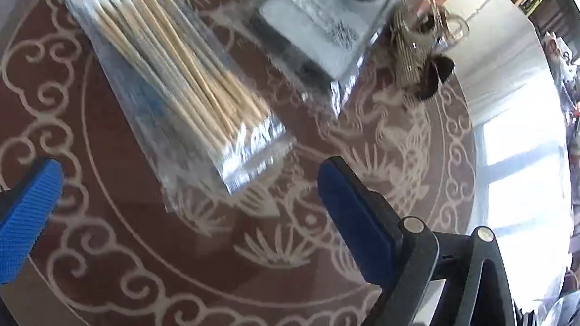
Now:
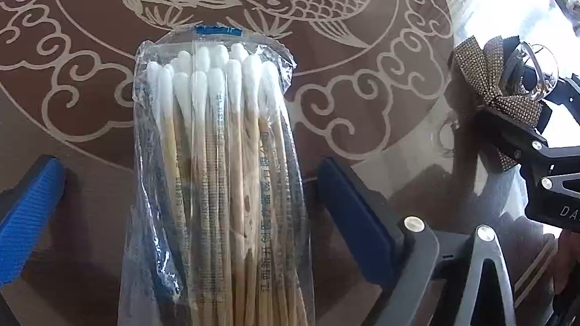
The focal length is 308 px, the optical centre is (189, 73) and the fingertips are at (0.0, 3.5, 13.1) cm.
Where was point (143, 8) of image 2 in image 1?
[177, 188]
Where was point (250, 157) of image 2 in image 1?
out of view
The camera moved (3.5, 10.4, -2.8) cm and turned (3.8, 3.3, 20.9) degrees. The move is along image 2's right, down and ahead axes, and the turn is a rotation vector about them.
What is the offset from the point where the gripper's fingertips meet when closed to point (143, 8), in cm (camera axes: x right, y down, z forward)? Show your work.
Match in image 1: (177, 188)
Lens distortion: small
Without the rotation = (177, 188) rotated by (-3.8, -3.3, -20.9) degrees = (206, 211)
Parallax in y = 211 - 8 = 203 px
Pixels from centre = 211 - 73 = 138 px
Depth = (focal length × move down - pixels from centre × move ahead) / parallax = (308 × 10.4 - 138 × (-2.8)) / 203 = (3203.2 - (-386.4)) / 203 = 3589.6 / 203 = 17.7 cm
Right of the camera = (x - centre x) × depth / focal length = (143 - 189) × 17.7 / 308 = -2.6 cm
Down from the camera = (y - centre y) × depth / focal length = (8 - 73) × 17.7 / 308 = -3.7 cm
Offset = (right, down, depth) - fingertips = (-2.6, -3.7, 17.7) - (0.0, 3.5, 13.1) = (-2.6, -7.2, 4.6) cm
Between the fingers? no
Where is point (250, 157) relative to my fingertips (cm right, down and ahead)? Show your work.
Match in image 1: out of view, so can't triangulate
Depth ≈ 8.4 cm
Right of the camera ≈ 1.8 cm
Down from the camera ≈ 2.4 cm
Offset = (right, down, depth) - fingertips = (1.8, 2.4, 8.4) - (0.0, 3.5, 13.1) = (1.8, -1.1, -4.7) cm
Between the fingers? no
